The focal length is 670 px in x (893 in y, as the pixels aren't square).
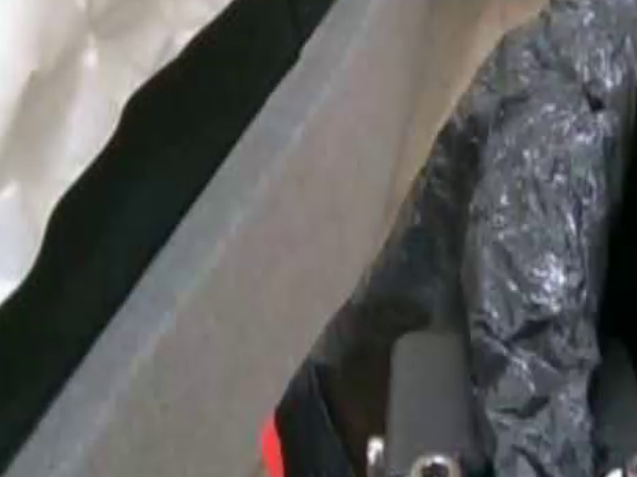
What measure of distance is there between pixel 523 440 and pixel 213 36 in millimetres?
461

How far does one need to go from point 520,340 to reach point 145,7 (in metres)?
0.35

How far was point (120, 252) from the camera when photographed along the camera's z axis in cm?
45.0

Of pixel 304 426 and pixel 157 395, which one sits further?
pixel 157 395

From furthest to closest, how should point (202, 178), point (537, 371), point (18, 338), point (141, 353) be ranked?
point (202, 178), point (141, 353), point (18, 338), point (537, 371)

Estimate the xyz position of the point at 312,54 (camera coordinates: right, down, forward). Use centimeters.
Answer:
(-0.2, -12.6, 64.1)

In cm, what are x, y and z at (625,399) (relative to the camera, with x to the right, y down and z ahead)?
(4.9, 1.9, 10.0)

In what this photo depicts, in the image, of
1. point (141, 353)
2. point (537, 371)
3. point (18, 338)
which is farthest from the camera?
point (141, 353)

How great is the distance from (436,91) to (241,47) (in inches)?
16.70

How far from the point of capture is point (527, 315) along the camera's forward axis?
0.312 ft

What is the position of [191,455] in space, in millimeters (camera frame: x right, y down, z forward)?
(-87, 116, 486)

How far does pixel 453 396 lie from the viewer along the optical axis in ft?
0.34

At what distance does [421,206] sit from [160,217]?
14.18 inches

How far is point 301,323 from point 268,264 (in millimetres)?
69

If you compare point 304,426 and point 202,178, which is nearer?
point 304,426

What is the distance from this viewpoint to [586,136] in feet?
0.34

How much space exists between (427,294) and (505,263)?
0.04 metres

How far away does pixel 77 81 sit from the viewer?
1.232 ft

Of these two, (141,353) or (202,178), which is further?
(202,178)

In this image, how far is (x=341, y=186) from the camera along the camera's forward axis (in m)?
0.65

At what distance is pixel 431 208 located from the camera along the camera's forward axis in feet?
0.46

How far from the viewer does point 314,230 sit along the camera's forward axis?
1.986ft

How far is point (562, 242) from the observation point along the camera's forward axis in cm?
9.9
